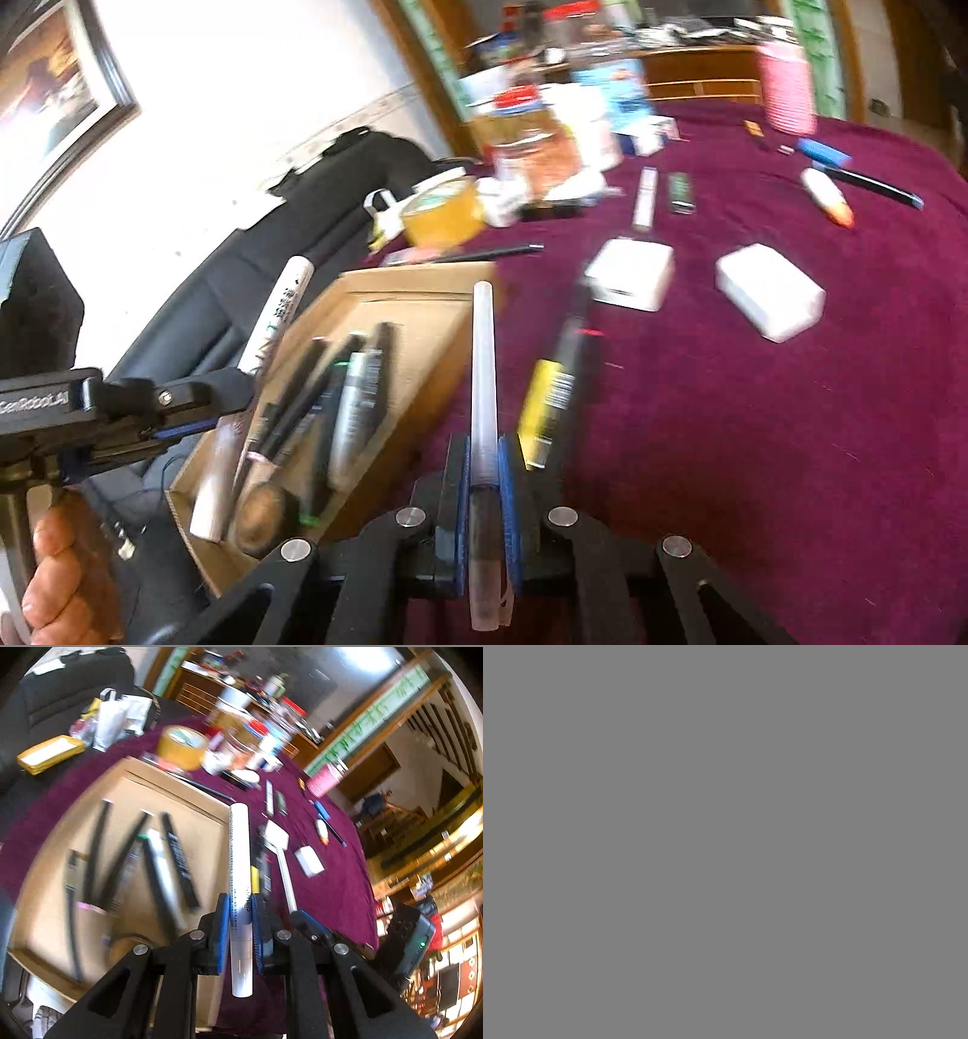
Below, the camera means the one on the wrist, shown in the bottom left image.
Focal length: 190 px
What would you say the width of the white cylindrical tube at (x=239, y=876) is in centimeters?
1.3 cm

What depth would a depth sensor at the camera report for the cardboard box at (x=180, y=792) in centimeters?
26.9 cm

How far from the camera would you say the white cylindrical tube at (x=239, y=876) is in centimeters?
12.0 cm

